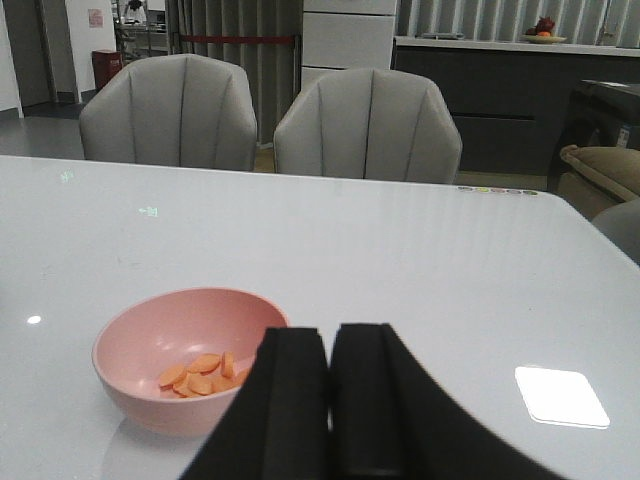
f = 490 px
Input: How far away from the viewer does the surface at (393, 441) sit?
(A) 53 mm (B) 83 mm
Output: B
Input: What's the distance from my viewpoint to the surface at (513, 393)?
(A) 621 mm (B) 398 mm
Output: B
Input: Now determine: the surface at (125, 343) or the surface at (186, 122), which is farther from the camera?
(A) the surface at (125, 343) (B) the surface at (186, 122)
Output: B
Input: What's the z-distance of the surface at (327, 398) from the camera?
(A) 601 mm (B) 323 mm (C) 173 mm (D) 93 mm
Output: D
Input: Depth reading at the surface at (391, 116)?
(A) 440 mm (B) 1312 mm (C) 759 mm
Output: B
